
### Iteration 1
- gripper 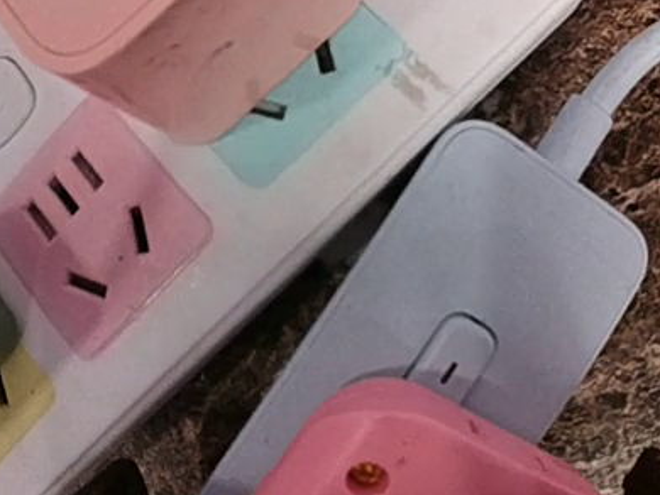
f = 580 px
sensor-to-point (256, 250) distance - 9.0 cm.
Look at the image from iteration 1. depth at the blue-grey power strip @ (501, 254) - 9.1 cm.

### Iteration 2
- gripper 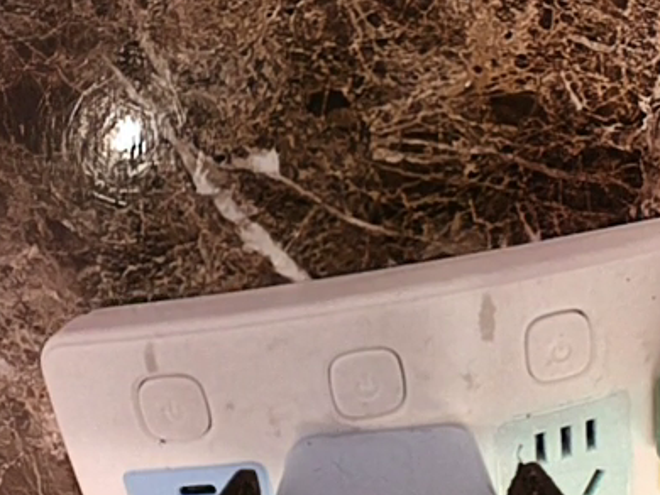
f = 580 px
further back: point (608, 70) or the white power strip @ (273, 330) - Point (608, 70).

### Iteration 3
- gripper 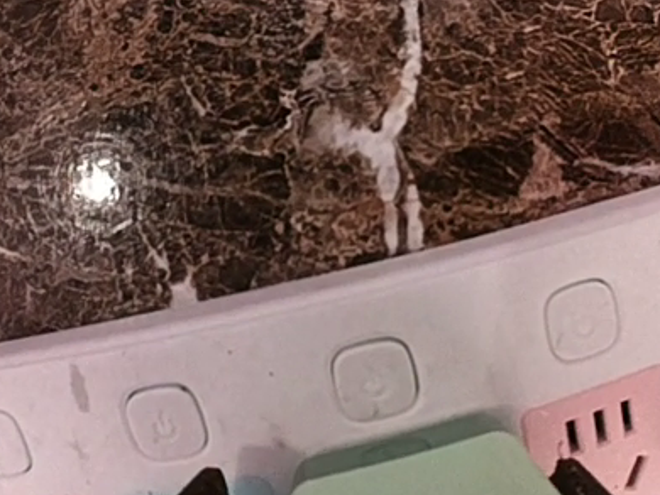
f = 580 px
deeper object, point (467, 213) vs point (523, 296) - Point (467, 213).

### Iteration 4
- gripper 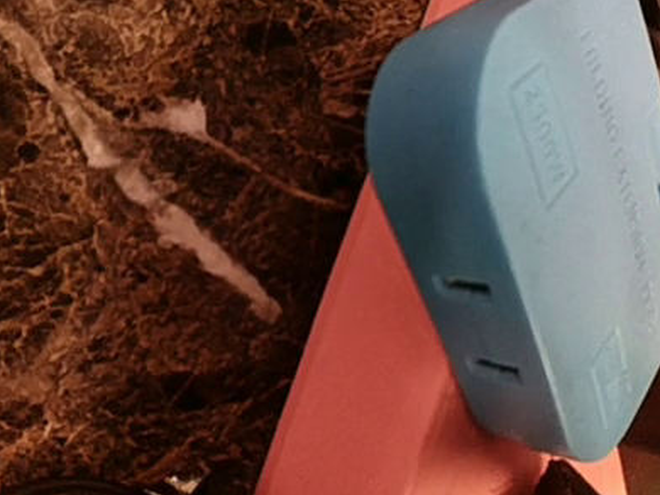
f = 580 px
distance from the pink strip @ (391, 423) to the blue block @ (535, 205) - 3.6 cm.
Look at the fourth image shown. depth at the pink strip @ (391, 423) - 7.5 cm.
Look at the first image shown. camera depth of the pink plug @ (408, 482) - 7.4 cm.
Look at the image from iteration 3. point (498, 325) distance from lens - 10.5 cm.
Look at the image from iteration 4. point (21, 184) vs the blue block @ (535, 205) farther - Point (21, 184).
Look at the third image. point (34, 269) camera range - 13.6 cm.
